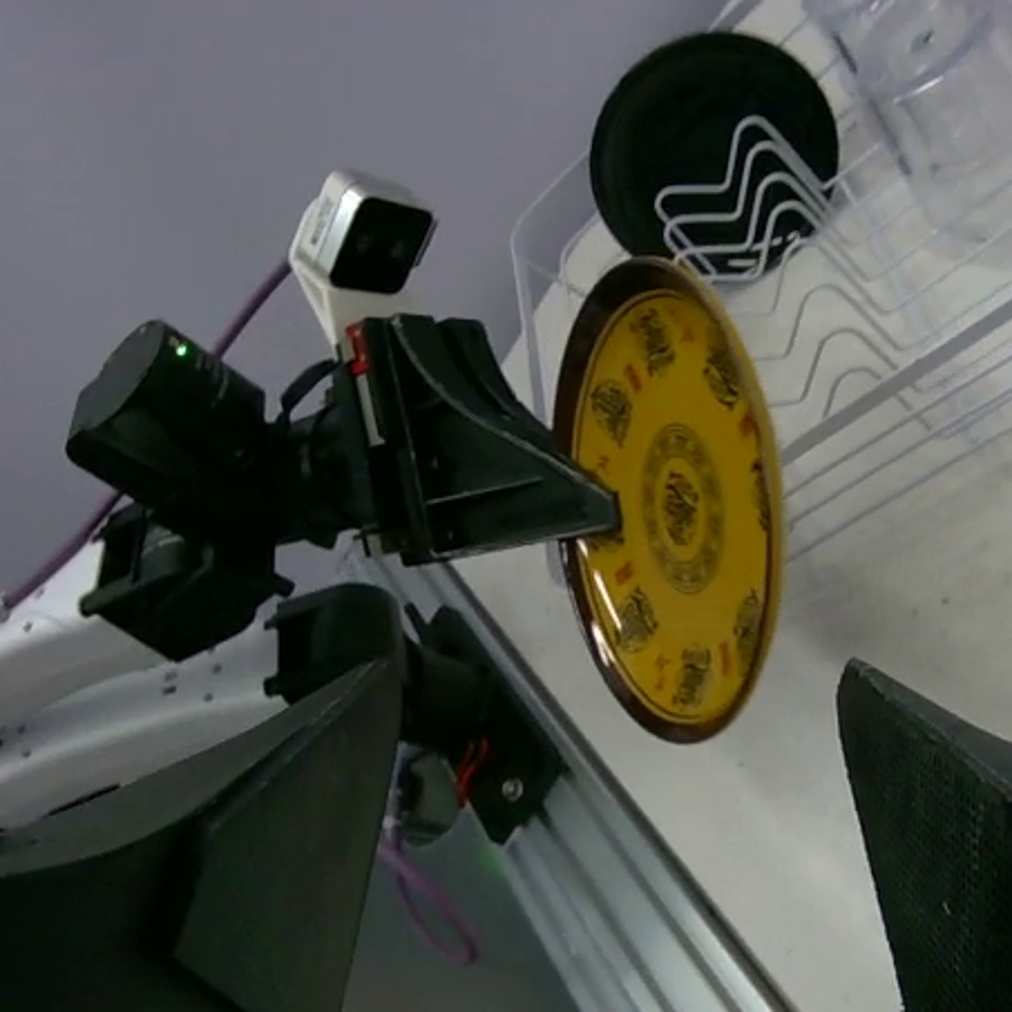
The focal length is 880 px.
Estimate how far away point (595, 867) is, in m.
0.486
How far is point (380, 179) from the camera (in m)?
0.357
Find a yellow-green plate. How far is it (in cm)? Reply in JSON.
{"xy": [660, 405], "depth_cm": 29.0}
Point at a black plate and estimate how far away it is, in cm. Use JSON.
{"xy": [671, 119], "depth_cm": 50.9}
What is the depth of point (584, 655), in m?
0.559
